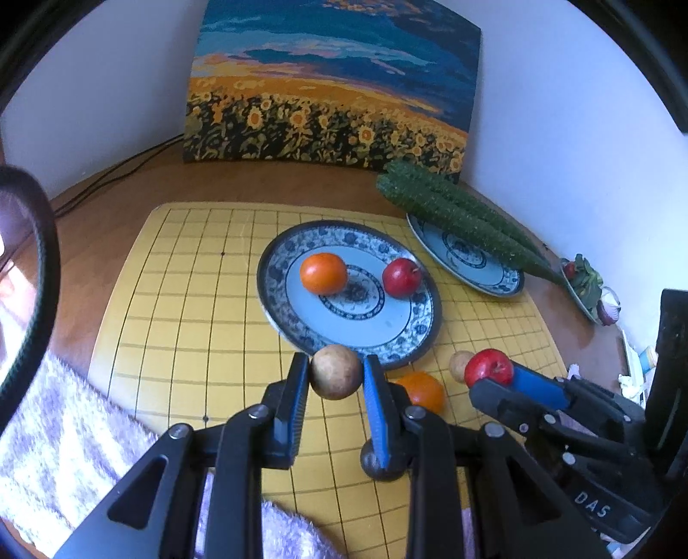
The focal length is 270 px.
Input: Give me the difference in range between point (x=138, y=289) and point (x=345, y=444), the first being farther.
Output: 28 mm
Input: Give me the difference in range between point (x=467, y=122) and point (x=352, y=243), the first being farther.
Output: 137 mm
Input: Give me the difference in range between point (x=113, y=358) and point (x=269, y=435), the first being farther.
Output: 56 mm
